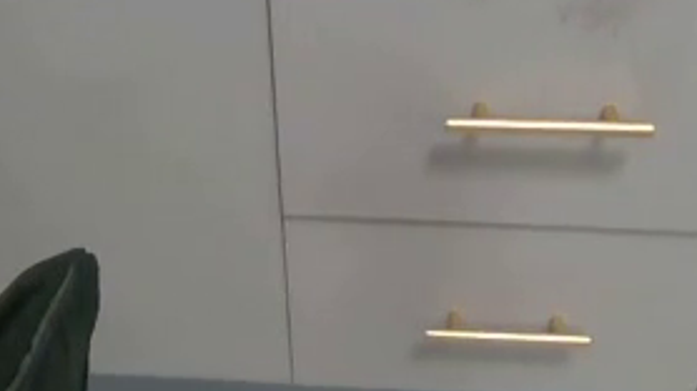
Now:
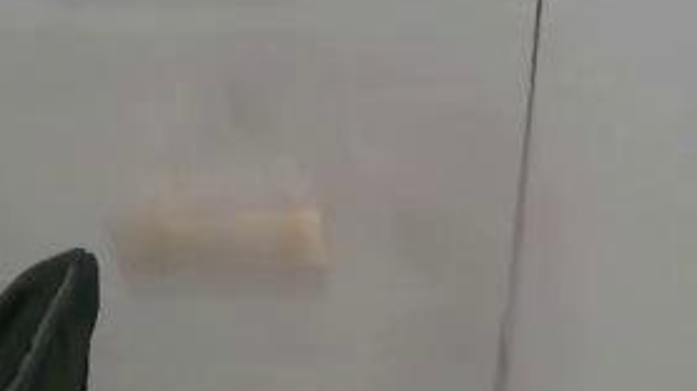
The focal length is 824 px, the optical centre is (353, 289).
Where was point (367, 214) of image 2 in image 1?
[677, 129]
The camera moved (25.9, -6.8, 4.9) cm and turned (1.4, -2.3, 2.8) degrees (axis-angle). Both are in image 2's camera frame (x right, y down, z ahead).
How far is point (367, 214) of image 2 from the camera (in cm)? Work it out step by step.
Same point in image 1: (677, 129)
Lens distortion: small
Corrected for the turn = (677, 129) rotated by (-1.4, 2.3, -2.8) degrees = (706, 131)
Parallax in x = 706 - 367 = 339 px
Pixels from centre = 706 - 353 = 353 px
Depth = (focal length * move right - pixels from centre * move ahead) / parallax = (824 * 25.9 - 353 * 4.9) / 339 = (21341.6 - 1729.7) / 339 = 19611.9 / 339 = 57.9 cm
